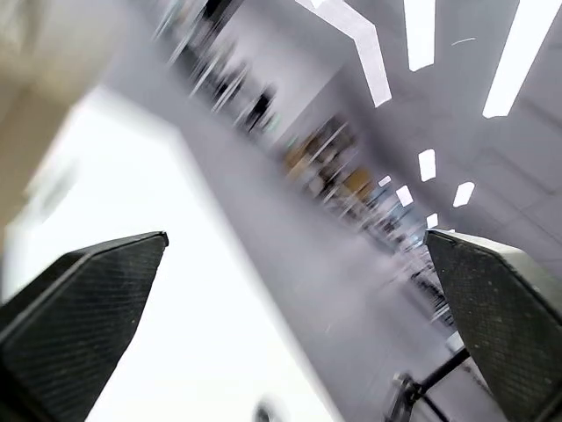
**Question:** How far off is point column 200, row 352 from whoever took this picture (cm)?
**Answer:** 35 centimetres.

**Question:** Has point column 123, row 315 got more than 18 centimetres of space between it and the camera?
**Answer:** No.

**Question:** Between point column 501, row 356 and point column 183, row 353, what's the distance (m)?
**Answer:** 0.36 metres.

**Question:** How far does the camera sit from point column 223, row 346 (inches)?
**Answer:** 15 inches.

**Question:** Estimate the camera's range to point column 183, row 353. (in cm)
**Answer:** 34 centimetres.

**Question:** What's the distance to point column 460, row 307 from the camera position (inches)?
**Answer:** 3 inches.

